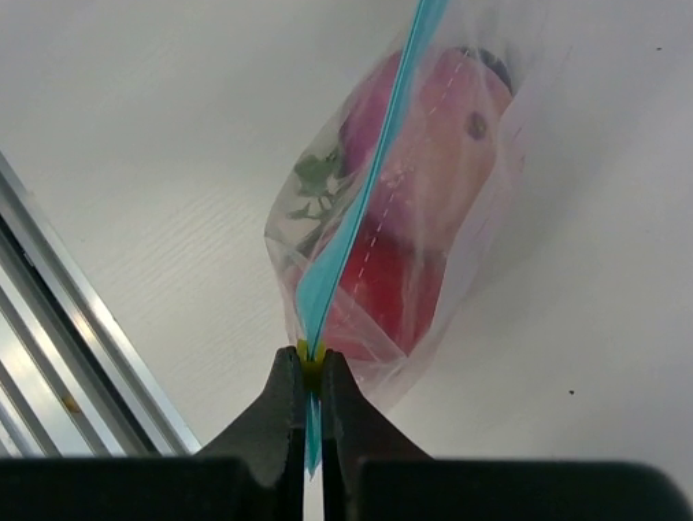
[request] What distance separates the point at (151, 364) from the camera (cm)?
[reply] 33.2cm.
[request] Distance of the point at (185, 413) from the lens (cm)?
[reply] 32.8cm, roughly.
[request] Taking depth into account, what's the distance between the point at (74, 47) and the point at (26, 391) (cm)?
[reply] Roughly 22.9cm in a straight line.
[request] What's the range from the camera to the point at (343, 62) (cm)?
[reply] 33.1cm or so.
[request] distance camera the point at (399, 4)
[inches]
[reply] Maybe 13.0in.
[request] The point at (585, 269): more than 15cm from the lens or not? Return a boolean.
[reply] true
